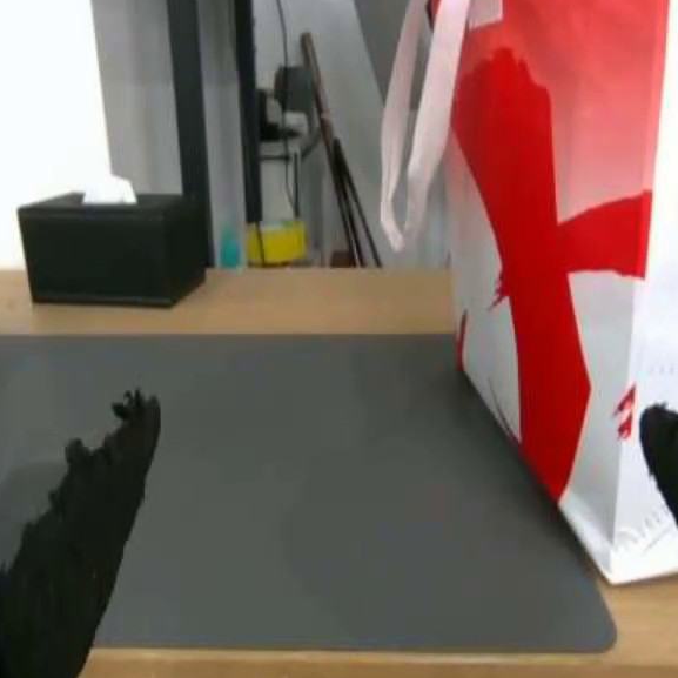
Please report the distance between the lens and the black box seen at column 135, row 255. Answer: 0.716 m.
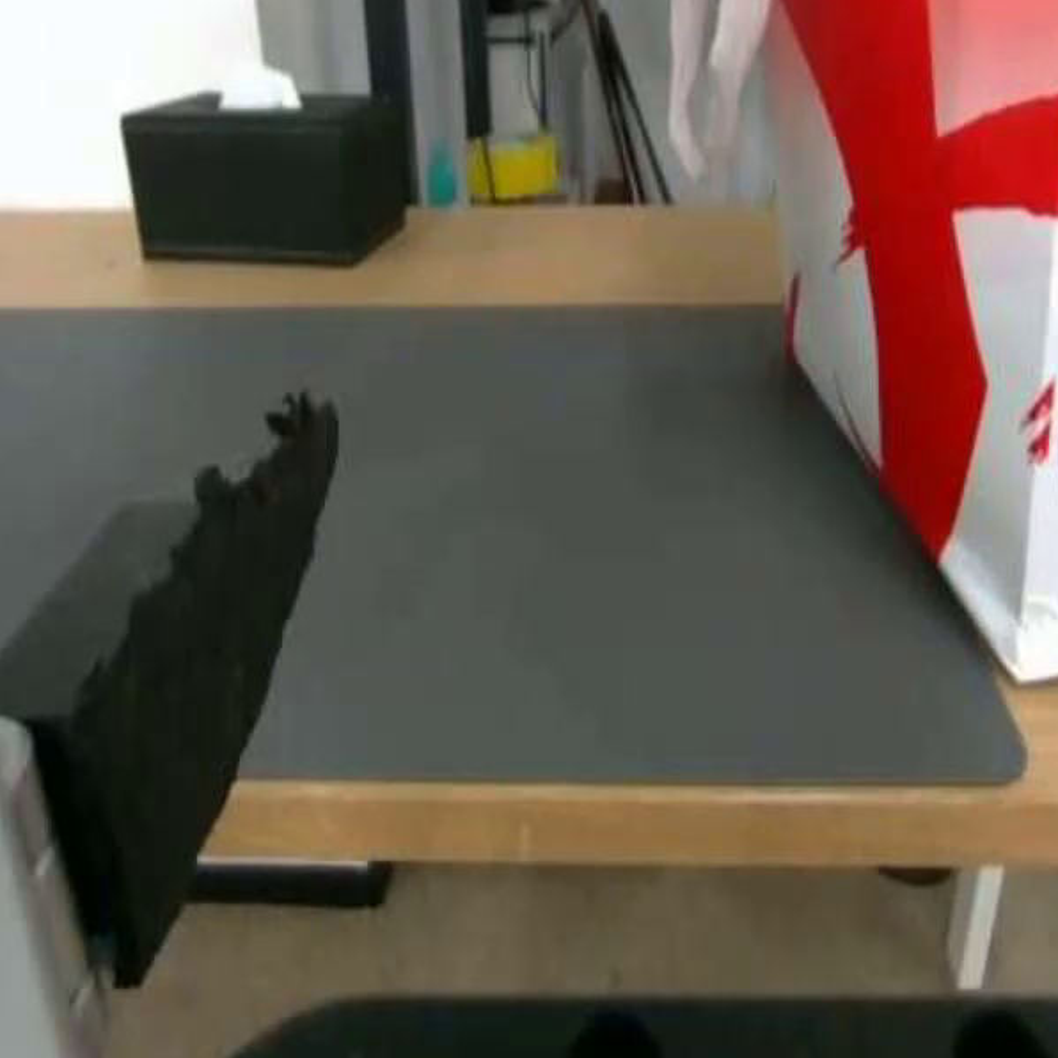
Please report the distance between the lens and the black box seen at column 306, row 183. Answer: 0.714 m.
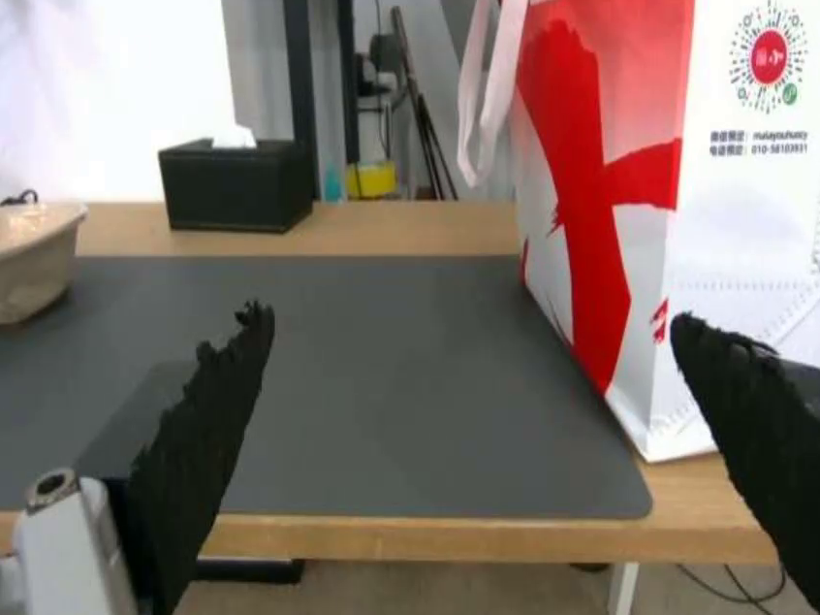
Please report the distance between the lens and the bag seen at column 703, row 118. Answer: 0.267 m.
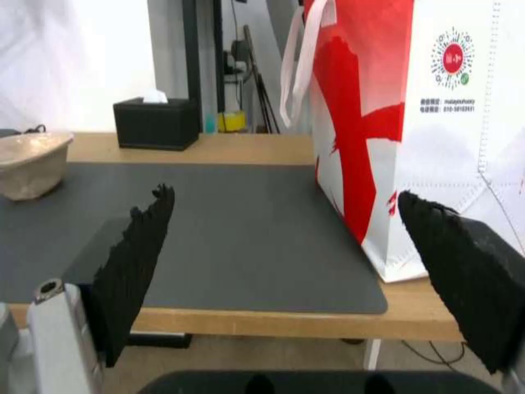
Please report the distance between the lens and the bag seen at column 414, row 81. Answer: 0.270 m.
